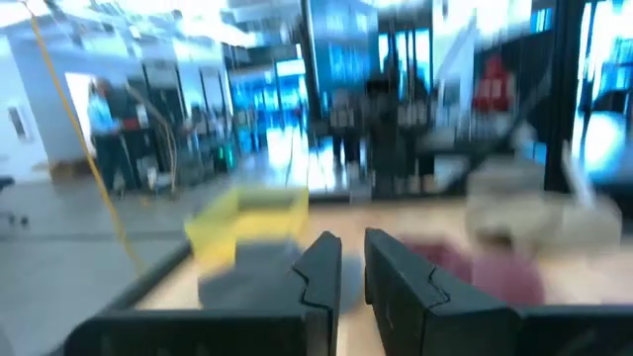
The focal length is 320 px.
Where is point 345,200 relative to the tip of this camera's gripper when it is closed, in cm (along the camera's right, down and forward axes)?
(5.3, 2.7, 65.6)

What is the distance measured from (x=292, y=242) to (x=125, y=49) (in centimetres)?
530.0

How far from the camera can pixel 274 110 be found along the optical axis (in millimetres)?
5010

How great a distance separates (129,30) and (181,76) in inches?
36.71

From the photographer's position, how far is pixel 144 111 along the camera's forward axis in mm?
4609

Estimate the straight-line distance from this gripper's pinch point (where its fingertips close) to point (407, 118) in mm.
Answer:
493

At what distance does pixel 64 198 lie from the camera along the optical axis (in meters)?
4.869

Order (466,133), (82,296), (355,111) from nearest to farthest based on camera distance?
(355,111)
(466,133)
(82,296)

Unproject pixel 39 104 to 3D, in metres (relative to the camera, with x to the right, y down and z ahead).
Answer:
(-4.119, -1.130, 4.656)

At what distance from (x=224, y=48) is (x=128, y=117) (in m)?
1.699

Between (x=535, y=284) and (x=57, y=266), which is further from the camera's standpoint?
(x=57, y=266)

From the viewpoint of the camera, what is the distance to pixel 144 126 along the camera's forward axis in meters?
4.623

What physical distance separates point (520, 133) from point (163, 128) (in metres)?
5.006

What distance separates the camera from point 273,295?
2.48 inches

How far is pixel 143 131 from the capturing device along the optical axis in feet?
15.285

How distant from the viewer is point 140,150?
183.87 inches

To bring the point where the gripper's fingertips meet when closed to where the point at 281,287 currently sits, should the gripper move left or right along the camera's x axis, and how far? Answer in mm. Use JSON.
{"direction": "left", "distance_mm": 18}

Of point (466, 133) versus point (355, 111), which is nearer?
point (355, 111)

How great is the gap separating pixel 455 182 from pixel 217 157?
4868 mm

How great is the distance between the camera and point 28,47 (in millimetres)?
4466

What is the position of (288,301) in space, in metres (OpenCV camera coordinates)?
(-0.006, 0.023, 0.060)

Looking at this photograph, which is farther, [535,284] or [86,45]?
[86,45]

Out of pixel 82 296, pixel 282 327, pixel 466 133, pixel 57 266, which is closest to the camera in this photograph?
pixel 282 327

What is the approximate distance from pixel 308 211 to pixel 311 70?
0.634 metres

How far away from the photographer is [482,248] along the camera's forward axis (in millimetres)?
505

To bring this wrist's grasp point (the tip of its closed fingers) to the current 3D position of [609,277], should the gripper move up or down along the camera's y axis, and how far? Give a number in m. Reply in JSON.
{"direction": "down", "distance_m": 0.104}

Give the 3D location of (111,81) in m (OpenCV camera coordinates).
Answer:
(-2.975, -1.426, 4.539)
